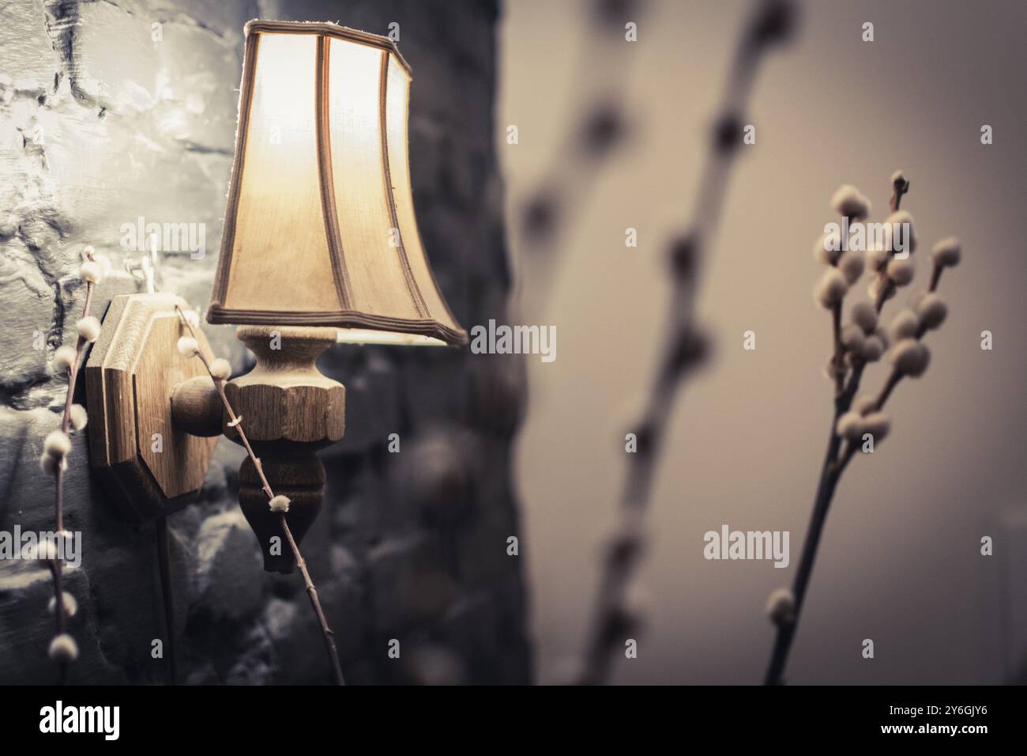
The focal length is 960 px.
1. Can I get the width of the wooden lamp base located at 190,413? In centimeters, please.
12.6 cm
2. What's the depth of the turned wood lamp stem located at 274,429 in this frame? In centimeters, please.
44.8 cm
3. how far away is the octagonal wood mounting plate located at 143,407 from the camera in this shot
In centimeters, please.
47.5 cm
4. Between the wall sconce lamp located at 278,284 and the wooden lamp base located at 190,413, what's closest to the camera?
The wall sconce lamp
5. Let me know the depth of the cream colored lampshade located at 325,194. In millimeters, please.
432 mm
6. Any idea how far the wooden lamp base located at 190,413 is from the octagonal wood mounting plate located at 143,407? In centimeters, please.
2.4 cm
